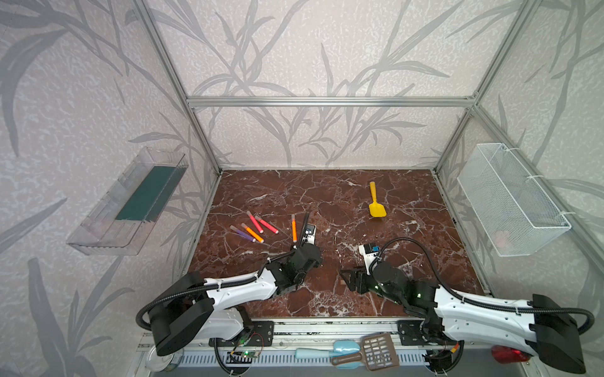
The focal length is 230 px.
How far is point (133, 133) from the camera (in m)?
0.72
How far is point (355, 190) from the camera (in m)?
1.15
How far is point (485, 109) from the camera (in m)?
0.94
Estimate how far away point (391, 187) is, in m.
1.17
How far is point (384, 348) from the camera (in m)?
0.73
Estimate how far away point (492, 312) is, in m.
0.48
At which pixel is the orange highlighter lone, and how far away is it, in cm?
(260, 239), 96.5 cm
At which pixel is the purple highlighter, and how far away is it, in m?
(233, 228), 1.001 m
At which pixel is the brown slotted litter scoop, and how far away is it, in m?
(379, 352), 0.724 m
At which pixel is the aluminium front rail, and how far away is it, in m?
(290, 330), 0.771 m
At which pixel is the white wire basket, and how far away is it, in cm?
(513, 225), 78.1 cm
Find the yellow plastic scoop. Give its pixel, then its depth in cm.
(377, 210), 106.0 cm
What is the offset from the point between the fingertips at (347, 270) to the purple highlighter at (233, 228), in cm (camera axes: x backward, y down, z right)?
-21.4, -10.5, -46.4
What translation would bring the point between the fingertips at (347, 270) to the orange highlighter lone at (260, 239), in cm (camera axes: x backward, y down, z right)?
-17.7, -6.4, -33.7
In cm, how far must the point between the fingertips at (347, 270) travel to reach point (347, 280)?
6.0
